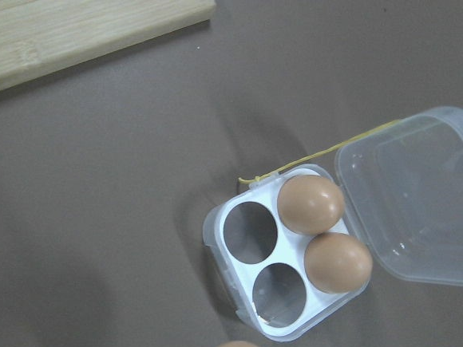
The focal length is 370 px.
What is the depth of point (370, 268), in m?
0.252
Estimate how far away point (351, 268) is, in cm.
24.5
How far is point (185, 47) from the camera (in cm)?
29.3
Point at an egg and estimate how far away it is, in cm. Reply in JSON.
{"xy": [338, 262], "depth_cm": 24.7}
